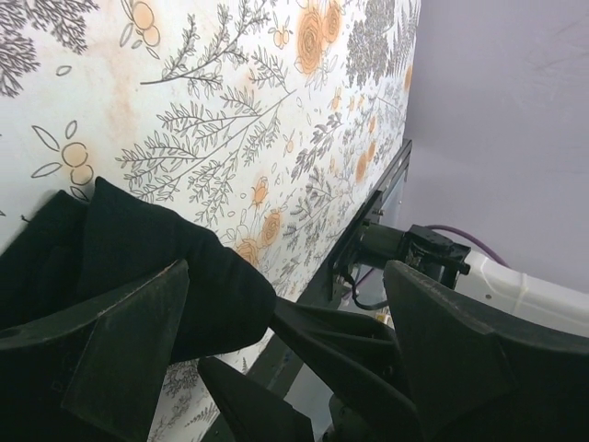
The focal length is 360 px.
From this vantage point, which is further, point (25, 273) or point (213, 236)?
point (213, 236)

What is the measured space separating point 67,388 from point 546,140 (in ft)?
2.353

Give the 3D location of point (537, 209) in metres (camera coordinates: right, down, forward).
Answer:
(0.459, -0.027, 0.653)

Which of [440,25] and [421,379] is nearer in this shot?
[421,379]

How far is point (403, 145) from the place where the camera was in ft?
2.243

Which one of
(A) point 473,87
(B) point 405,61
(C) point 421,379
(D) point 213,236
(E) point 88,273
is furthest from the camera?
(A) point 473,87

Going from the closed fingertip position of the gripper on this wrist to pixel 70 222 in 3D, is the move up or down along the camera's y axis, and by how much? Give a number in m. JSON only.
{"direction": "up", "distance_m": 0.019}

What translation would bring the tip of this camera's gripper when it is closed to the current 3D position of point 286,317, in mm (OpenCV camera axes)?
(1, 27, 27)

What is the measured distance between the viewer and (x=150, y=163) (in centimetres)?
16.2

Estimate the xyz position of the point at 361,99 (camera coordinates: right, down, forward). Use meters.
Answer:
(0.082, -0.137, 0.397)

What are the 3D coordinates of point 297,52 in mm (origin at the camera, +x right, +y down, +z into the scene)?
(7, -120, 251)

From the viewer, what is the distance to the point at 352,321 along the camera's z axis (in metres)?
0.201

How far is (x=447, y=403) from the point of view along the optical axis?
9.1 cm

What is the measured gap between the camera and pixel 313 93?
11.40 inches

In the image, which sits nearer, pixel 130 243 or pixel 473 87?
pixel 130 243

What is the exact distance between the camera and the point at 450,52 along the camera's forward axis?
22.75 inches

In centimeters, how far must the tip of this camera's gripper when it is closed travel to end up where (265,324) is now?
3.9

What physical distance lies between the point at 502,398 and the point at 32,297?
5.71 inches

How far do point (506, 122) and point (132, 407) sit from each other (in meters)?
0.684

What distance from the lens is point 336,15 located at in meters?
0.290

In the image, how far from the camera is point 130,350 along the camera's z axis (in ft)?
0.321

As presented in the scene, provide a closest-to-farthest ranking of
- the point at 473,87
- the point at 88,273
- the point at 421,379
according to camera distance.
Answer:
the point at 421,379
the point at 88,273
the point at 473,87

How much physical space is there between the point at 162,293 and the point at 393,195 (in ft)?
2.040

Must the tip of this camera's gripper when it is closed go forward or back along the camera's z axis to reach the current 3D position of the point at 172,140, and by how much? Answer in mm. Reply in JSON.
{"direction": "forward", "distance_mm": 21}

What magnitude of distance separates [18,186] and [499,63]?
2.139ft

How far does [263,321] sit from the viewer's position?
172 millimetres

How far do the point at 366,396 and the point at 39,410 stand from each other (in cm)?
11.6
